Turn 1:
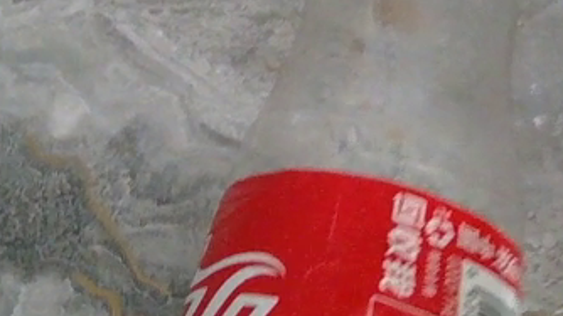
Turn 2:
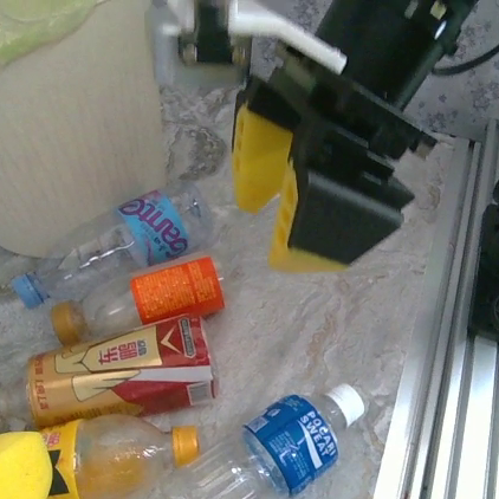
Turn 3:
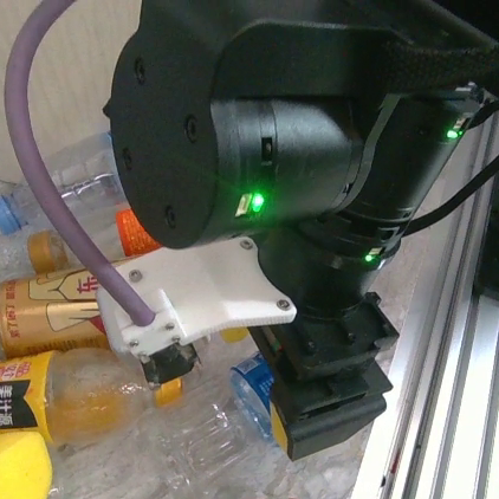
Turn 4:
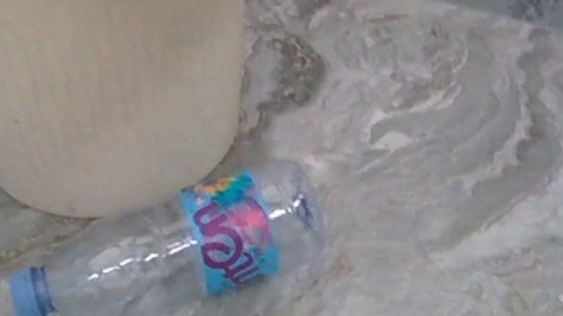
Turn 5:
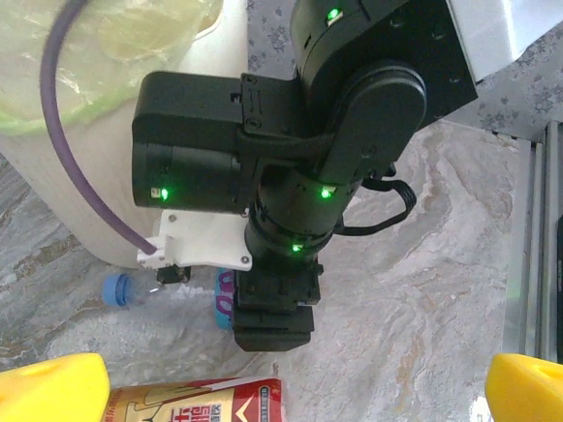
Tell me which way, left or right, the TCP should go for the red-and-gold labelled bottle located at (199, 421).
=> left
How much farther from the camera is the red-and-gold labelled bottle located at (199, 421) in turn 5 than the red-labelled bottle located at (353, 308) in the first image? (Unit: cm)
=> 17.3 centimeters
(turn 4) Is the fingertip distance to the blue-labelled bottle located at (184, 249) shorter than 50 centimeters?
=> yes
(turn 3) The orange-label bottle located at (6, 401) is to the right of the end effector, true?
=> no
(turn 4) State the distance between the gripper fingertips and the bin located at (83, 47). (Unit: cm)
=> 30.8 centimeters
